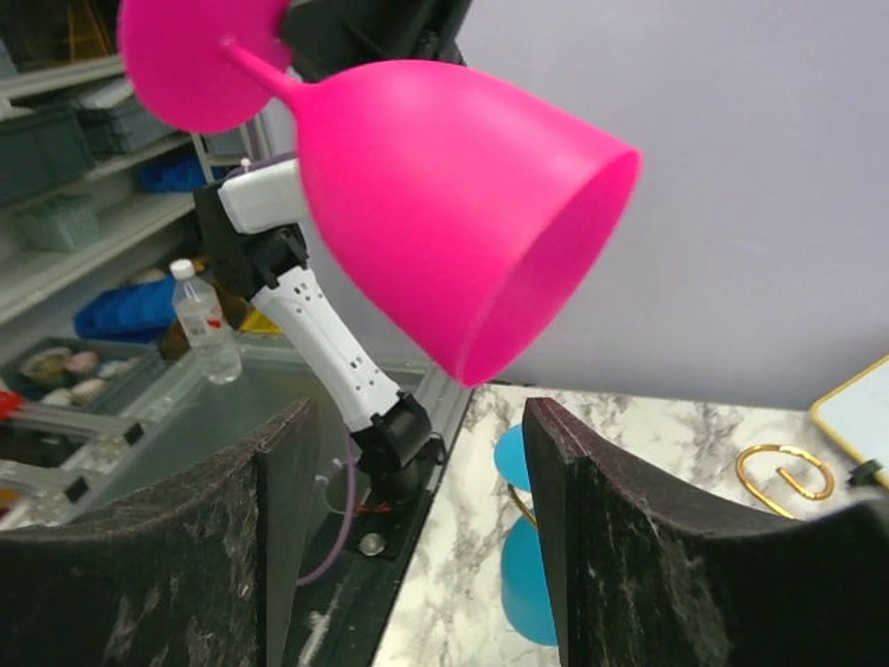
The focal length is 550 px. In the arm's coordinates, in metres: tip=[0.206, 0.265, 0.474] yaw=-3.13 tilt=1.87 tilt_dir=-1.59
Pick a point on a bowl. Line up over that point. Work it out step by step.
Bowl: at (445, 223)
Where the gripper would land: below the picture
Error right in the picture ≈ 0.011 m
Error up in the picture ≈ 0.010 m
Picture right, in the arm's axes = (cos(yaw), sin(yaw)) = (cos(-3.13), sin(-3.13)) = (-1.000, -0.012)
Picture up, in the arm's axes = (-sin(yaw), cos(yaw)) = (0.012, -1.000)
Move = error right × picture right + error up × picture up = 0.011 × (-1.000, -0.012) + 0.010 × (0.012, -1.000) = (-0.011, -0.010) m
New position = tip + move = (0.206, 0.265) + (-0.011, -0.010) = (0.195, 0.255) m
Distance to move = √((-0.011)² + (-0.010)²) = 0.015 m
Lined up already (within 0.02 m)? 0.015 < 0.02, so yes
